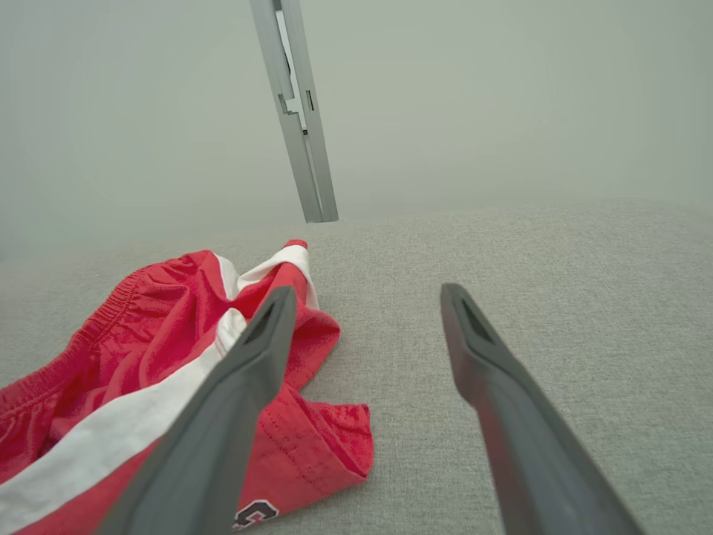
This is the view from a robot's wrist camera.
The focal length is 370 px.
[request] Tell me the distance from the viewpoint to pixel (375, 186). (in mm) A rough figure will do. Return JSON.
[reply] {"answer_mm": 743}
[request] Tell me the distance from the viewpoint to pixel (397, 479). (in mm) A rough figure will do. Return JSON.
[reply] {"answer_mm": 188}
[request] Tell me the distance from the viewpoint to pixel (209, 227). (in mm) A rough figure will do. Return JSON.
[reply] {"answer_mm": 839}
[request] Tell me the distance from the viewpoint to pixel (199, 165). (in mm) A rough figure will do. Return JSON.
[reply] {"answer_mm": 767}
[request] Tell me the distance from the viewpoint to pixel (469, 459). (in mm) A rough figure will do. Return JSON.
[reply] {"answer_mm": 191}
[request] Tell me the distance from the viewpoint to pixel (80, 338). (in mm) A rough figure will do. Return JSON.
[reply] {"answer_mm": 256}
